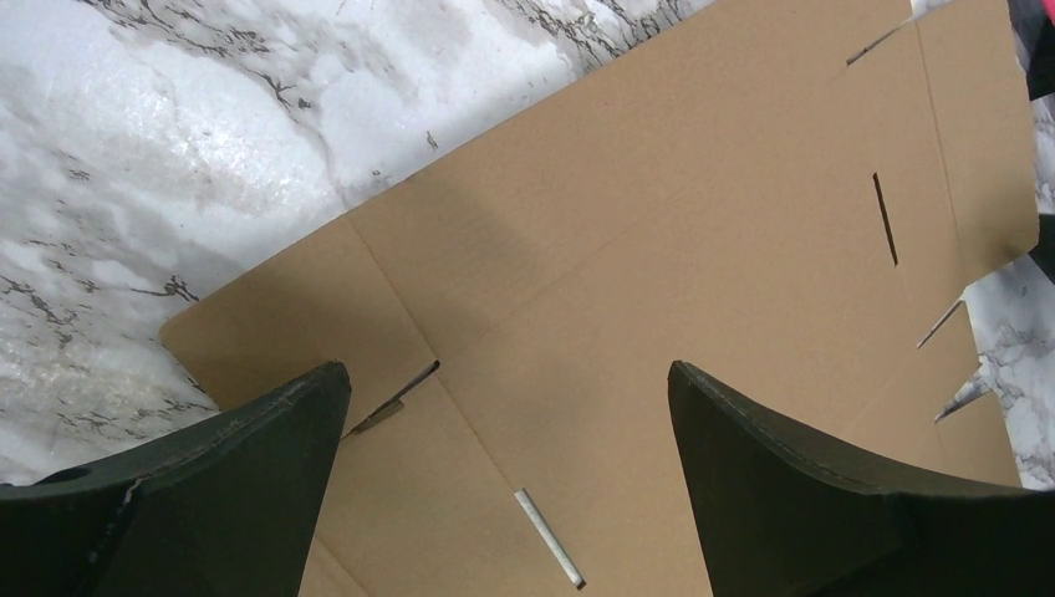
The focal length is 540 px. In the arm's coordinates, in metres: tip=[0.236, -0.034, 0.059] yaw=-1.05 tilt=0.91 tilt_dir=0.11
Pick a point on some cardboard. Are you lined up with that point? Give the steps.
Cardboard: pixel (738, 212)
Where the gripper would land if it went straight down: (455, 353)
Gap right in the picture ≈ 0.136 m
Gap up in the picture ≈ 0.056 m
Picture right, in the arm's axes = (cos(yaw), sin(yaw)) = (cos(-1.05), sin(-1.05)) = (0.498, -0.867)
Picture up, in the arm's axes = (-sin(yaw), cos(yaw)) = (0.867, 0.498)
Move = gap right × picture right + gap up × picture up = 0.136 × (0.498, -0.867) + 0.056 × (0.867, 0.498) = (0.116, -0.090) m
New position = tip + move = (0.236, -0.034) + (0.116, -0.090) = (0.352, -0.124) m
Length of the move = √(0.116² + (-0.090)²) = 0.147 m
Lined up (within 0.02 m)? 0.147 ≥ 0.02, so no
